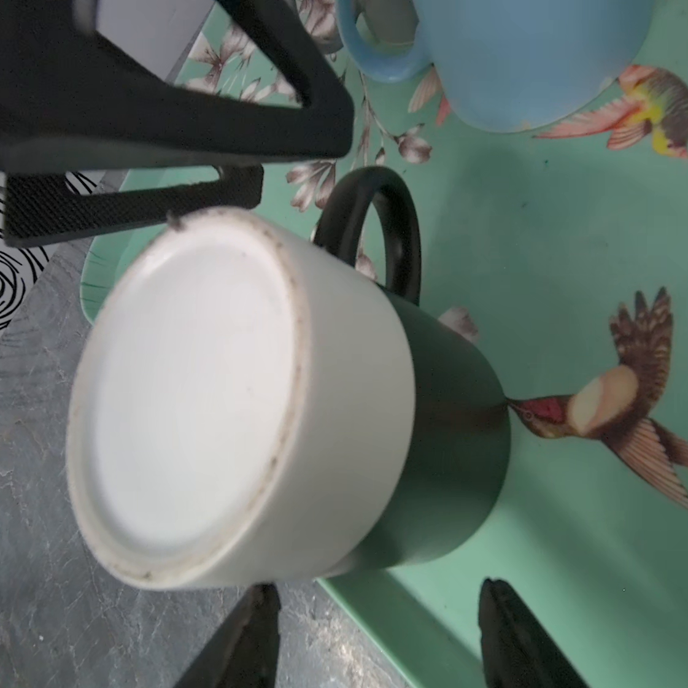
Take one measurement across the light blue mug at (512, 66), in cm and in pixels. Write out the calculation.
True size ≈ 11.1 cm
Edge pixels: (358, 66), (626, 66)
Size in the image = 626 − 358 = 268 px
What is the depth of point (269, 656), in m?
0.085
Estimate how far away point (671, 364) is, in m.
0.127
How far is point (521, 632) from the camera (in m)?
0.073
